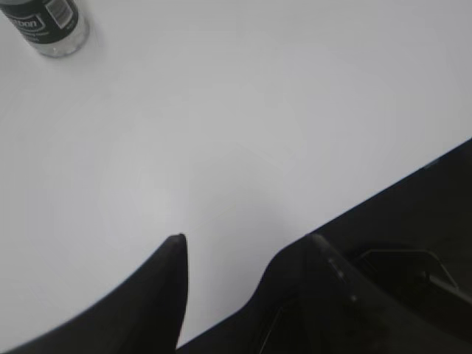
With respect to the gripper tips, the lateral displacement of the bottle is 16.4 cm left.
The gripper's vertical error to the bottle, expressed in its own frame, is 7.0 cm up.
